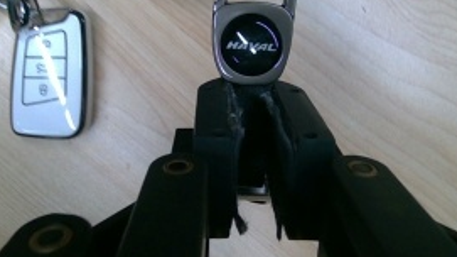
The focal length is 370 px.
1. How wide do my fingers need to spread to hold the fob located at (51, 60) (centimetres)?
3.9cm
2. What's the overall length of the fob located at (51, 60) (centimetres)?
6.3cm
